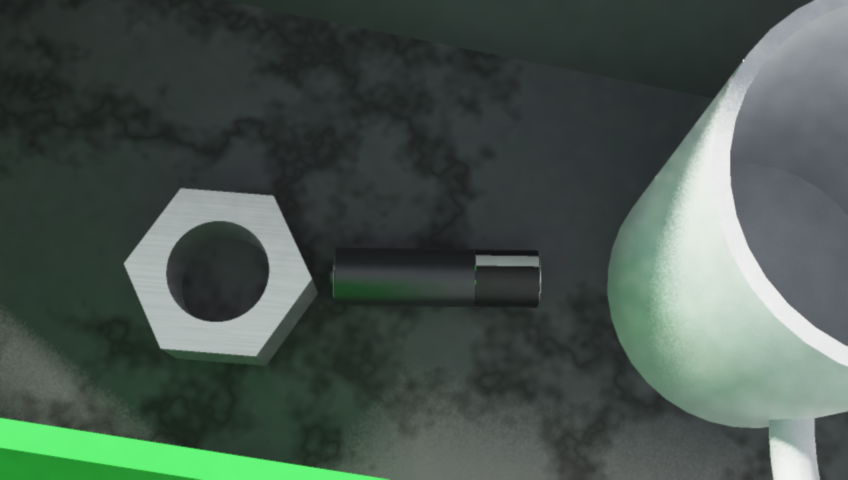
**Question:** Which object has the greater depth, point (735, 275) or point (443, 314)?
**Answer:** point (443, 314)

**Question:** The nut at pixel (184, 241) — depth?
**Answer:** 294 mm

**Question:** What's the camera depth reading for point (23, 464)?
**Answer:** 295 mm

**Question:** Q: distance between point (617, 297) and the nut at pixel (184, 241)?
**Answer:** 105 mm

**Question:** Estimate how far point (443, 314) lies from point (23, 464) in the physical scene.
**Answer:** 108 mm

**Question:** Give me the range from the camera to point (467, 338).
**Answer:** 305 mm

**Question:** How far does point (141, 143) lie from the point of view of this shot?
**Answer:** 315 mm

